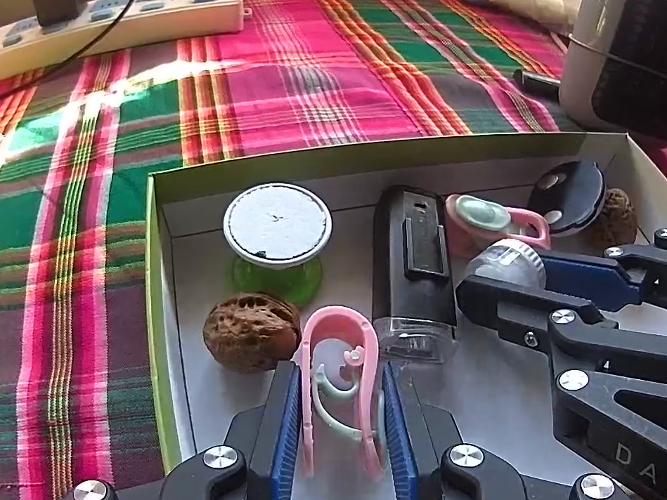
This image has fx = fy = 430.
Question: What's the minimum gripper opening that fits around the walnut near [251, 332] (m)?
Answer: 0.029

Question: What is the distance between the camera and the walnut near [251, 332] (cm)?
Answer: 12.2

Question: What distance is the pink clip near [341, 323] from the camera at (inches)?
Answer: 5.2

